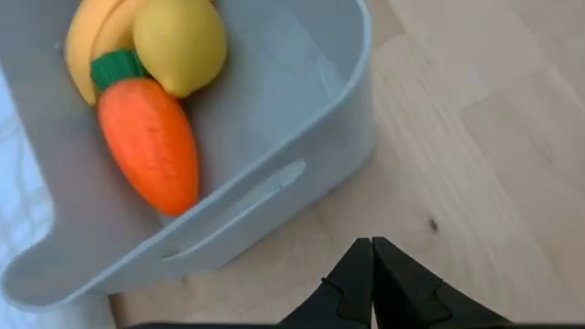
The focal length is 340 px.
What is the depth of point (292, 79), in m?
0.177
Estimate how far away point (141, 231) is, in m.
0.164
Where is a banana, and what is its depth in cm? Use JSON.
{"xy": [85, 33], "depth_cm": 16.9}
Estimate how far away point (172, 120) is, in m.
0.163
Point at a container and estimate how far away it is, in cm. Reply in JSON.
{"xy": [281, 116], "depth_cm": 17.4}
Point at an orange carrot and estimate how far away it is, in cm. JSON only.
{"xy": [141, 117], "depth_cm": 15.9}
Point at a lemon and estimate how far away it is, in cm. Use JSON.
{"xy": [179, 32], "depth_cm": 16.1}
